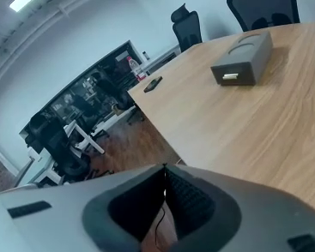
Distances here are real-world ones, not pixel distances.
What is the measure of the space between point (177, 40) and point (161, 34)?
20.23 inches

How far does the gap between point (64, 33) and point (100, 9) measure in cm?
91.0

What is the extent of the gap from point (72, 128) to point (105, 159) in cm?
70.2

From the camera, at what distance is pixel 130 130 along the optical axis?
7.424 ft

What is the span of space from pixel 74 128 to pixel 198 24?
228.4cm

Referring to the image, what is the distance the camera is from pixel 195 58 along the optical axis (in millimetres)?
722

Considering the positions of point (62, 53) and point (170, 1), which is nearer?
point (170, 1)

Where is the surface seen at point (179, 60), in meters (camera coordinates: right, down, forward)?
(0.169, -0.497, 0.896)

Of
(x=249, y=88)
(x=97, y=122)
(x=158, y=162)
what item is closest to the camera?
(x=249, y=88)

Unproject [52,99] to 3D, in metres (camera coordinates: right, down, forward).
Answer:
(-2.321, -0.511, 2.413)

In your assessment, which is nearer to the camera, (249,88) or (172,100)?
(249,88)

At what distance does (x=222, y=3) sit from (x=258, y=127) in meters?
1.79

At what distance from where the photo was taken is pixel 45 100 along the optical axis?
236.7 cm

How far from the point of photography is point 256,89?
0.805 feet

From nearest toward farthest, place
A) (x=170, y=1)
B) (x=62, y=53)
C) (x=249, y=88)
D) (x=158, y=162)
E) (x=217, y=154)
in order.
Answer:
(x=217, y=154)
(x=249, y=88)
(x=158, y=162)
(x=170, y=1)
(x=62, y=53)

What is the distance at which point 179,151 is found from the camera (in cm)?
26.9

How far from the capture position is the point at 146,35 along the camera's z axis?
2.43m

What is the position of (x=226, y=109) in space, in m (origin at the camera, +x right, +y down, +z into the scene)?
(0.154, -0.032, 0.269)

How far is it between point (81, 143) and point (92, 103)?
3.222 feet

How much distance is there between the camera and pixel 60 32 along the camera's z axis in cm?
190.3

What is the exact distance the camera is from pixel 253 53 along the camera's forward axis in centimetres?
23.2

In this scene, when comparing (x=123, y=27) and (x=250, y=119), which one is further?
(x=123, y=27)

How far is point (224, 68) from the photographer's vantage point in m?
0.29
